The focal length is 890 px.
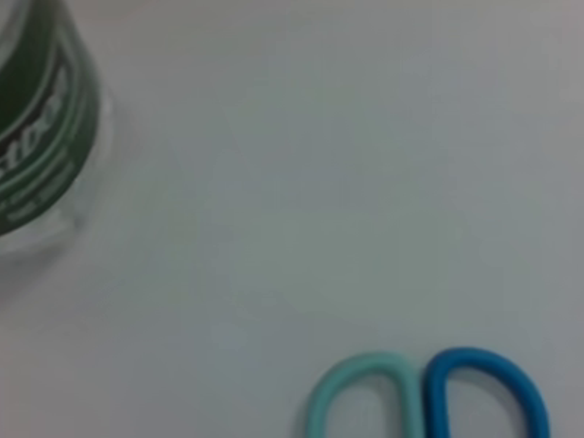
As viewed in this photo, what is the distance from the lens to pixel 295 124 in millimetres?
221

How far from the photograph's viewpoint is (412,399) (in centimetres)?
20.0

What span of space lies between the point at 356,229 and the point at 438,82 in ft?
0.141

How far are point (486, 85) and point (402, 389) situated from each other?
0.078 metres

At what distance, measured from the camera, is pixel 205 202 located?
215 millimetres

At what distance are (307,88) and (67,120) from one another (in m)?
0.070

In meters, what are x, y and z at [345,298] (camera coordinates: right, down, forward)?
(0.013, 0.019, 0.209)

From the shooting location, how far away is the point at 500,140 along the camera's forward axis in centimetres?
22.0

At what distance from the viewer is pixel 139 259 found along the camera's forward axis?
211 mm

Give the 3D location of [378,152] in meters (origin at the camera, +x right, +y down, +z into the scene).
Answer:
(0.021, -0.016, 0.219)

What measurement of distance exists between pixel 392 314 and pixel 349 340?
0.039 ft

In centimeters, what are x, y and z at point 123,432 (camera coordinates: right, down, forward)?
(-3.9, 4.9, 20.1)

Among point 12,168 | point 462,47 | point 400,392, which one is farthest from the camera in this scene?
point 462,47

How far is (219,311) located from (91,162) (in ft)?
0.150

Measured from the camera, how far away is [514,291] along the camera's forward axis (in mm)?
210

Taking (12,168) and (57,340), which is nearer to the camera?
(12,168)

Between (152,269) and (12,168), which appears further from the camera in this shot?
(152,269)

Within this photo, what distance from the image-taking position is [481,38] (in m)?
0.227

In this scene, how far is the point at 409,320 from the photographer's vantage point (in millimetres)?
208

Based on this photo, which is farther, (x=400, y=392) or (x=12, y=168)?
(x=400, y=392)

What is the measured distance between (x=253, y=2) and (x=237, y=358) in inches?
3.59

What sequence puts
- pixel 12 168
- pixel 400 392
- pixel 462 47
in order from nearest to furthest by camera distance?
pixel 12 168
pixel 400 392
pixel 462 47

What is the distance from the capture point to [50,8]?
157mm
